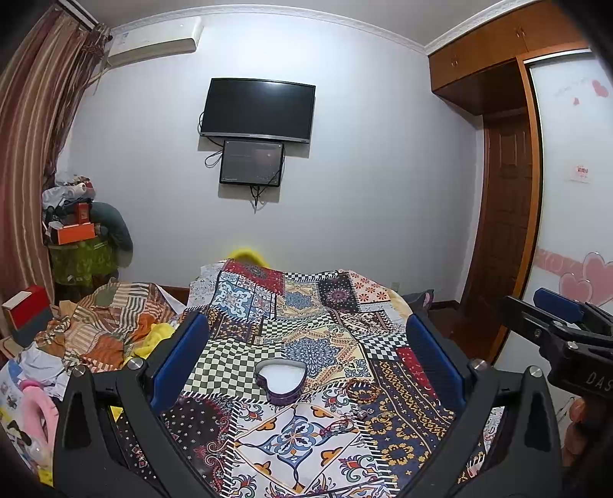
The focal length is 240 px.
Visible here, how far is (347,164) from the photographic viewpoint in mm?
1591

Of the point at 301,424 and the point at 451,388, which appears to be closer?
the point at 451,388

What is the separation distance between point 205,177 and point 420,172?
1637 millimetres

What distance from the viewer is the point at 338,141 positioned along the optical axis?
1542mm

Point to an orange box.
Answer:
[77,234]

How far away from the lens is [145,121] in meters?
1.234

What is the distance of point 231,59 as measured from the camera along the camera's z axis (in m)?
1.253

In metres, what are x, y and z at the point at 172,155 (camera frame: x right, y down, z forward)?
(-0.929, -0.631, 1.345)

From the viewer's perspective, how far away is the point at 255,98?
130.9cm

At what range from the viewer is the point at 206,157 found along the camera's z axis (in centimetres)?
140.3

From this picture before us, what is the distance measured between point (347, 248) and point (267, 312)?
1116 millimetres

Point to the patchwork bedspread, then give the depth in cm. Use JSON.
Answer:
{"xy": [307, 291], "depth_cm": 94.5}

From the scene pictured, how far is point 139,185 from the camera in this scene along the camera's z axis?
52.41 inches

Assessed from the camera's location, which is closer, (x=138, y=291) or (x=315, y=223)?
(x=138, y=291)

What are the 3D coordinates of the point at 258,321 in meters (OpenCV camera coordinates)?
(-0.145, 0.223, 0.666)

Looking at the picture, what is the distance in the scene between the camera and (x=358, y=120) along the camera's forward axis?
60.16 inches

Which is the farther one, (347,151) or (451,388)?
(347,151)

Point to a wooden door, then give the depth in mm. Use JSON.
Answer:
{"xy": [510, 230], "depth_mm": 1434}

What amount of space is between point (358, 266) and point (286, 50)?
1780mm

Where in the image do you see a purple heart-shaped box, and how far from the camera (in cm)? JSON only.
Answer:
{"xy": [282, 381], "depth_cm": 38.0}

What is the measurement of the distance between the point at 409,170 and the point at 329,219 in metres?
0.777
